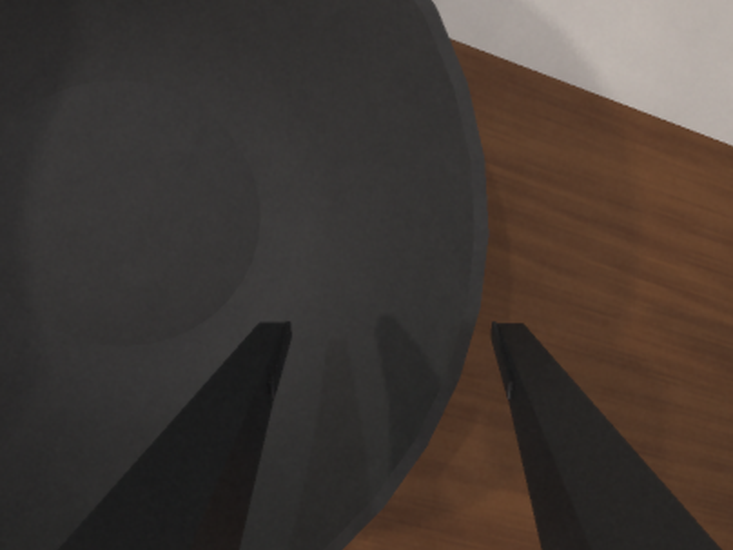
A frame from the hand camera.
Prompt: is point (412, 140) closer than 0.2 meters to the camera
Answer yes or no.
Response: Yes

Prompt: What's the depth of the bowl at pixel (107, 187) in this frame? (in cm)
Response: 14.5 centimeters

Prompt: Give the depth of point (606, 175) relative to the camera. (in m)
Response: 0.162 meters

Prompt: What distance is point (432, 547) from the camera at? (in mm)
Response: 179 millimeters

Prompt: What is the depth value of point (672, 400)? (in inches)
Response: 7.0 inches

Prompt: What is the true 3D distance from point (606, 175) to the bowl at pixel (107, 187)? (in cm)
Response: 15.2 centimeters

